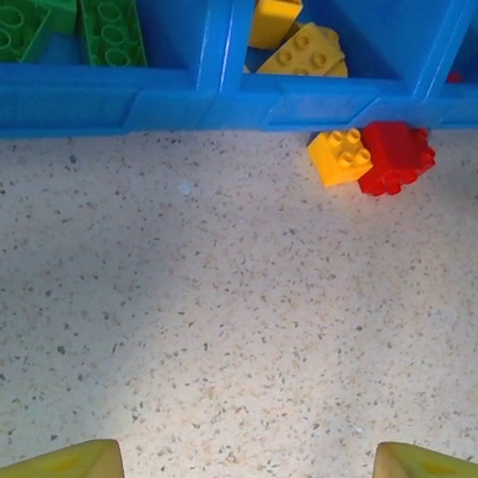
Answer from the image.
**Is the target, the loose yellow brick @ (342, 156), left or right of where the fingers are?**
right

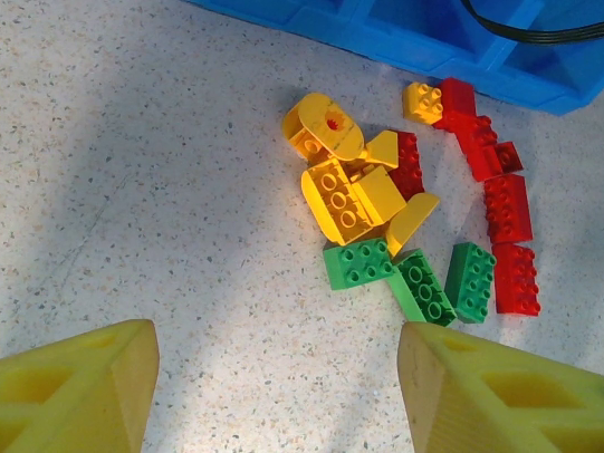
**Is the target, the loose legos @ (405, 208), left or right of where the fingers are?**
right

